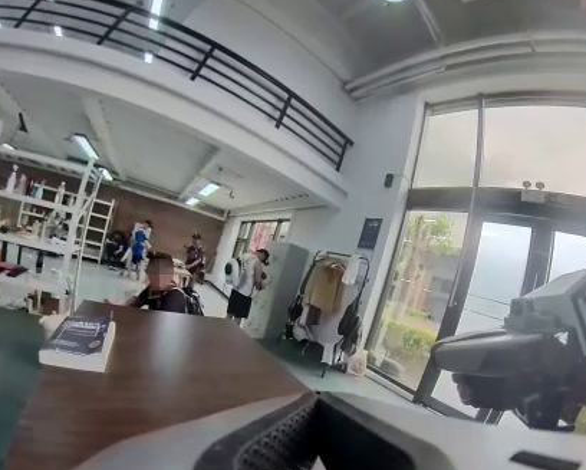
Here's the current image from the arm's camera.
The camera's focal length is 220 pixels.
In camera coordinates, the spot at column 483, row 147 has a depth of 238.8cm.
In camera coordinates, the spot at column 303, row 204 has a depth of 446.3cm.
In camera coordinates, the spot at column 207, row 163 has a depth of 379.3cm.
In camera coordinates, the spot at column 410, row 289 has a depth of 259.0cm.
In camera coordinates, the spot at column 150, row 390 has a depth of 41.6cm.
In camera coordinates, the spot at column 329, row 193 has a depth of 359.7cm.
